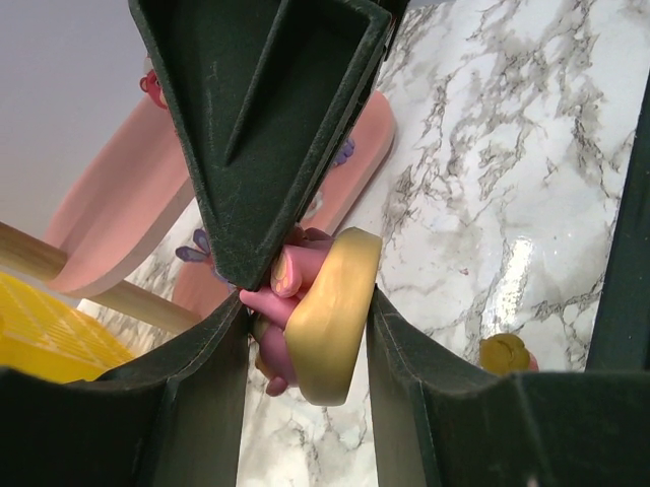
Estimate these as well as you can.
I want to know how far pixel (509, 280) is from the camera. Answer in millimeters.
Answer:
Looks like 351 millimeters.
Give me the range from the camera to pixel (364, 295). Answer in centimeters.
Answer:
It's 11.4 centimeters away.
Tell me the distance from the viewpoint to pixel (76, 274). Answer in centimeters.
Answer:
I'd estimate 32.1 centimeters.
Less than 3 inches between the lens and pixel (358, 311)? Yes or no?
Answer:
no
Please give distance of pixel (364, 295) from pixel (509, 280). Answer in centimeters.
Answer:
My estimate is 28.1 centimeters.
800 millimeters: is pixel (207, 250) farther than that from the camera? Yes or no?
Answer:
no
